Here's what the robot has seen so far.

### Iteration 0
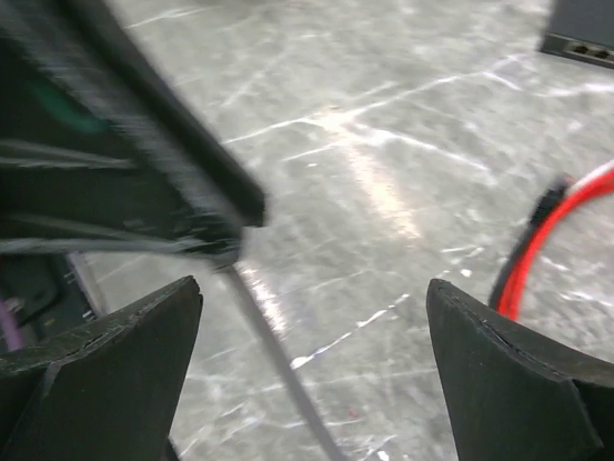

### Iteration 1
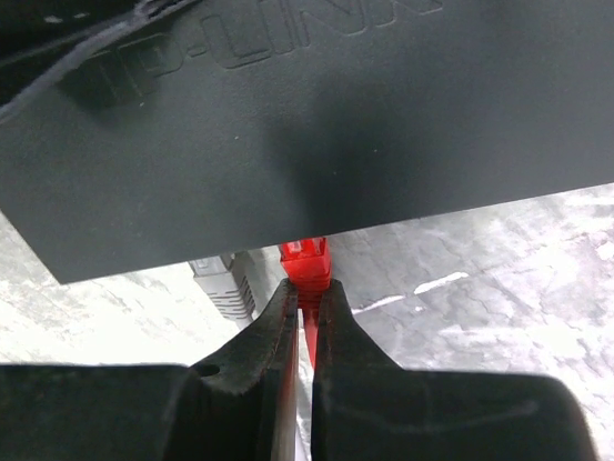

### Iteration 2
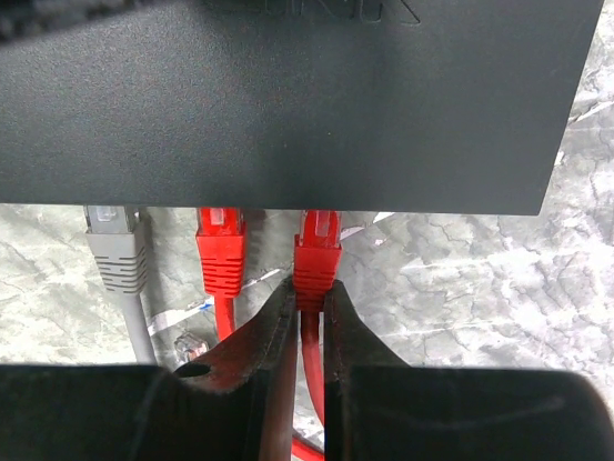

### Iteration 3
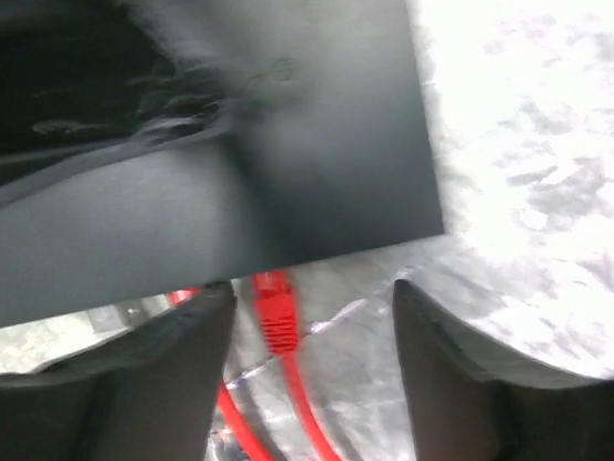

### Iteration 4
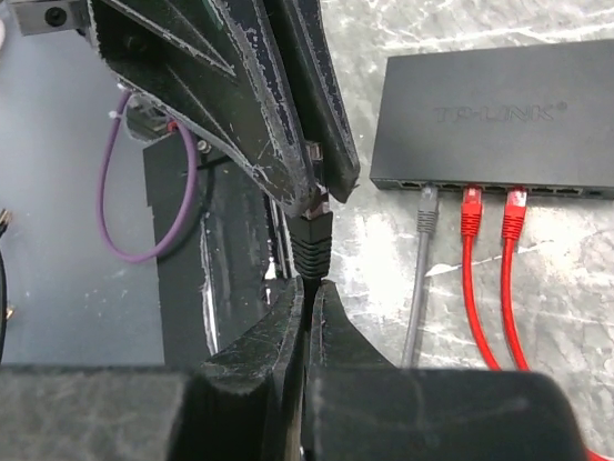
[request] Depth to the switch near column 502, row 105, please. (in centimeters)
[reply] ~28.7 centimetres
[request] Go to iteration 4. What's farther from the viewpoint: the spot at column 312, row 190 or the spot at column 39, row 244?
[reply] The spot at column 39, row 244
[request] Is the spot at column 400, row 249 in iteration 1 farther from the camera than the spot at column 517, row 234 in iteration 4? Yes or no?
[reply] No
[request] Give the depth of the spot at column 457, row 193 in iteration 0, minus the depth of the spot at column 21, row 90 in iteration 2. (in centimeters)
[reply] 22.7 centimetres
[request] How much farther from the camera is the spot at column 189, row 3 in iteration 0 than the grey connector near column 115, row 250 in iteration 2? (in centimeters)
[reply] 27.2 centimetres
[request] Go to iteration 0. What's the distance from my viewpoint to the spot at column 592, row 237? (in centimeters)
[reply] ~29.8 centimetres
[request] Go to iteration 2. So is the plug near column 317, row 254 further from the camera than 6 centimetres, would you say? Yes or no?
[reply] Yes
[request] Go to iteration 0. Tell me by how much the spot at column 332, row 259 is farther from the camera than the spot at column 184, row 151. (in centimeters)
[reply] ~21.3 centimetres
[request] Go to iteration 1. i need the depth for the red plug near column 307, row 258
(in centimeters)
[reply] ~12.9 centimetres
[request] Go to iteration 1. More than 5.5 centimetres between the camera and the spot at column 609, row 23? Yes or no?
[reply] Yes
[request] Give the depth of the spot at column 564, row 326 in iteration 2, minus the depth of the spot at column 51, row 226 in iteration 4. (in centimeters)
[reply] -32.3 centimetres
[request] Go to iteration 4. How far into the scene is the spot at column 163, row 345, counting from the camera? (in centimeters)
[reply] ~38.7 centimetres
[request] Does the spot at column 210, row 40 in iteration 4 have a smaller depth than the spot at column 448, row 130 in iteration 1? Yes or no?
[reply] No
